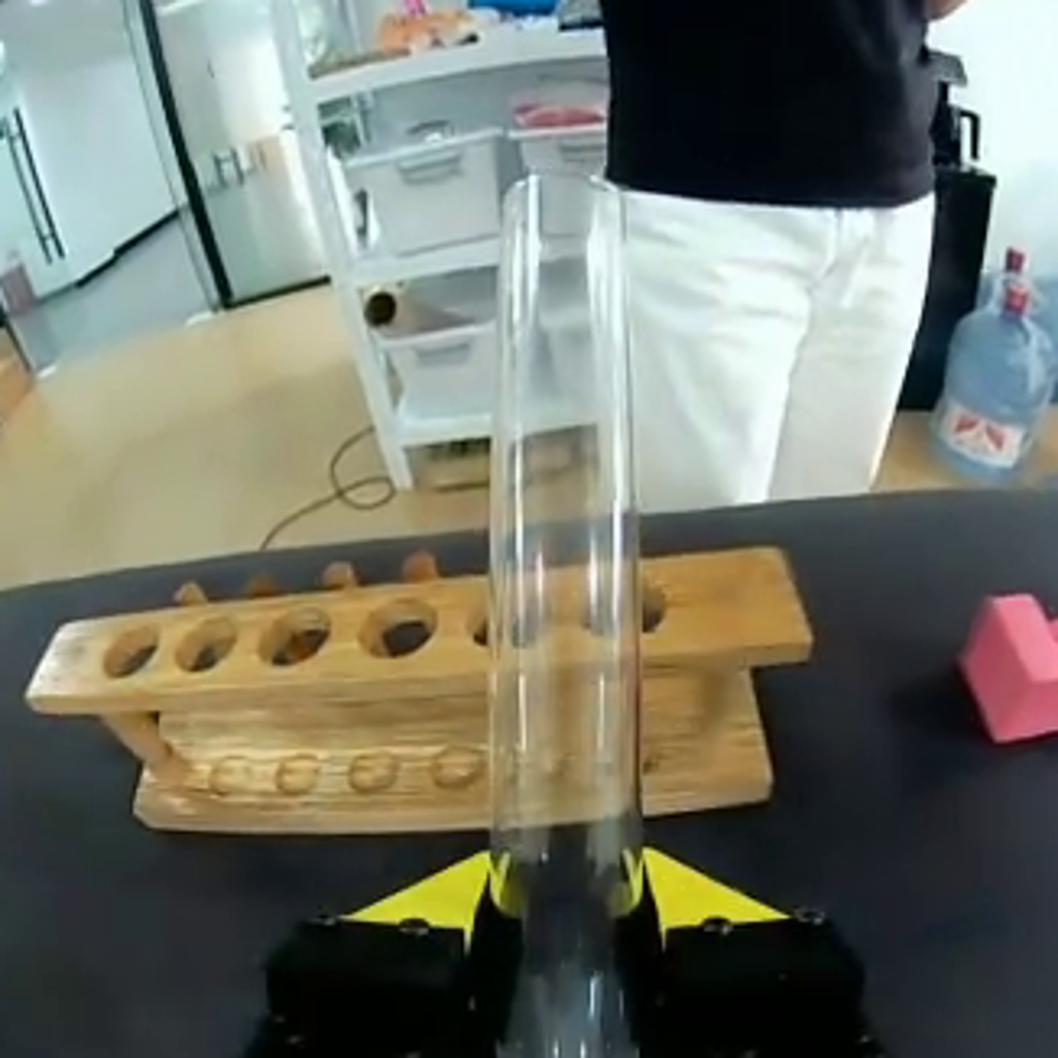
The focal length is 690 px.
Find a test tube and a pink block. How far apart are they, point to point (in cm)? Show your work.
Test tube: pixel (559, 602), depth ~ 9.9 cm
Pink block: pixel (1014, 666), depth ~ 21.2 cm
Offset across the image ~ 15.9 cm
Depth offset = 21.2 - 9.9 = 11.3 cm
Straight-line distance = sqrt(offset across the image**2 + depth offset**2) = sqrt(15.9**2 + 11.3**2) = 19.5 cm
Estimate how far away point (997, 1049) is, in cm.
15.2
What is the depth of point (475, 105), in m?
1.347
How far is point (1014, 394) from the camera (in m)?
1.289
